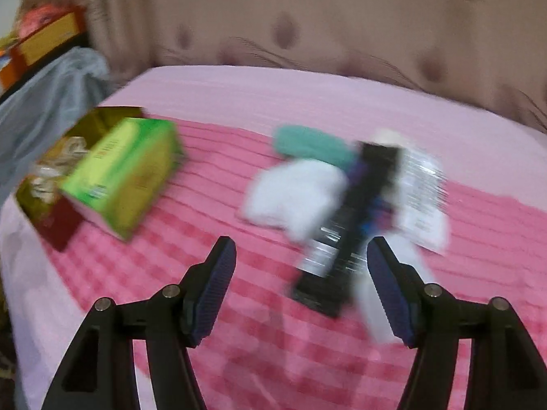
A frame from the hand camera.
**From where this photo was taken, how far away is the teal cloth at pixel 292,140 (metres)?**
Depth: 0.226 m.

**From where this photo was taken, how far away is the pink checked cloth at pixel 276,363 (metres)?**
Depth: 0.131 m.

